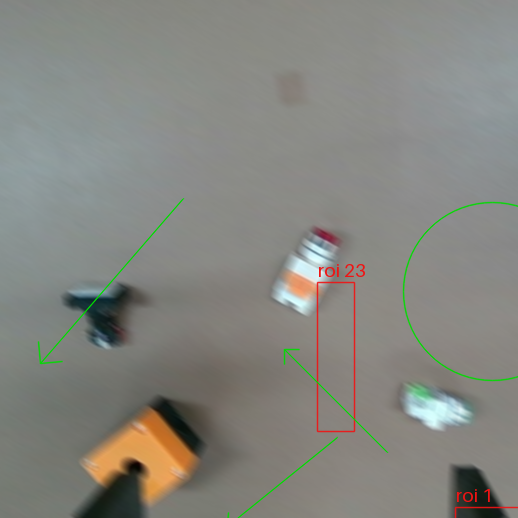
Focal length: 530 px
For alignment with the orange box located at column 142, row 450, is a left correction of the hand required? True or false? True.
